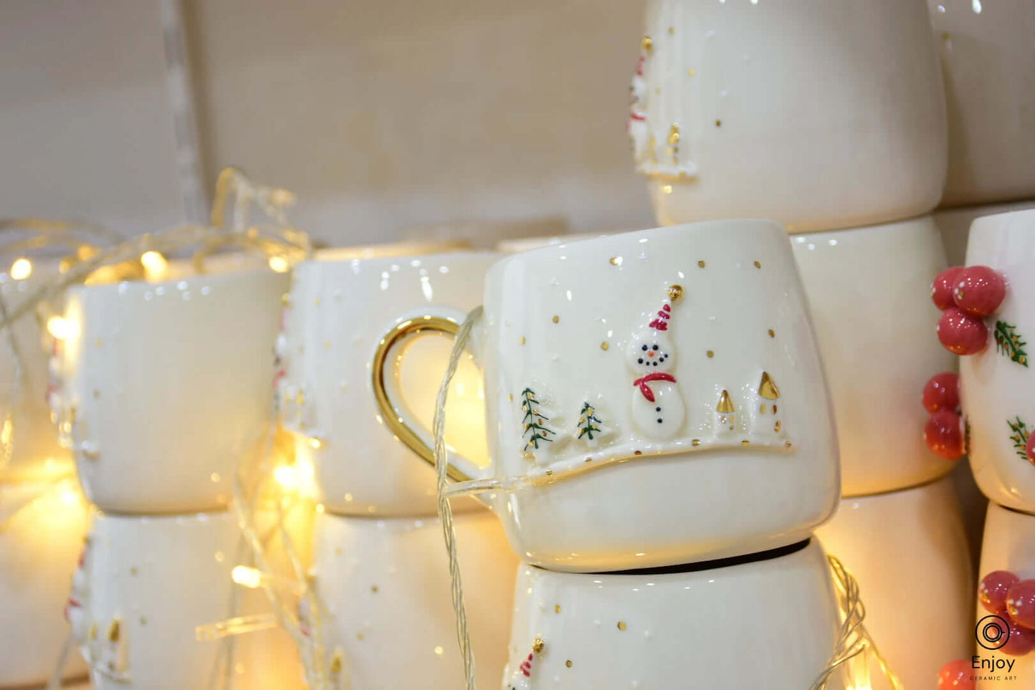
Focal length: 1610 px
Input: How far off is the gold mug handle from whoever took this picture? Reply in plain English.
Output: From the lens, the gold mug handle is about 48.3 cm away.
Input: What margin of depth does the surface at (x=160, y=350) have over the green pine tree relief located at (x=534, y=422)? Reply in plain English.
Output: The surface at (x=160, y=350) is farther from the camera than the green pine tree relief located at (x=534, y=422) by 13.4 cm.
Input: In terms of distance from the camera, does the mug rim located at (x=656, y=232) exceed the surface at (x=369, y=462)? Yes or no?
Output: no
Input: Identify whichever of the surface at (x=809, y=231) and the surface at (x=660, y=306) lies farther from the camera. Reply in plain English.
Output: Ranking the surface at (x=809, y=231) and the surface at (x=660, y=306) by depth, the farther comes out as the surface at (x=809, y=231).
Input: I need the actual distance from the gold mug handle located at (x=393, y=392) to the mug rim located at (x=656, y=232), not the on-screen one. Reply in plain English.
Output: Measured point to point, the gold mug handle located at (x=393, y=392) and the mug rim located at (x=656, y=232) are 10.5 cm apart.
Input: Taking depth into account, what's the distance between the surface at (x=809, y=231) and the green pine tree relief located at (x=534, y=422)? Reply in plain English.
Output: As the crow flies, the surface at (x=809, y=231) to the green pine tree relief located at (x=534, y=422) is 12.7 cm.
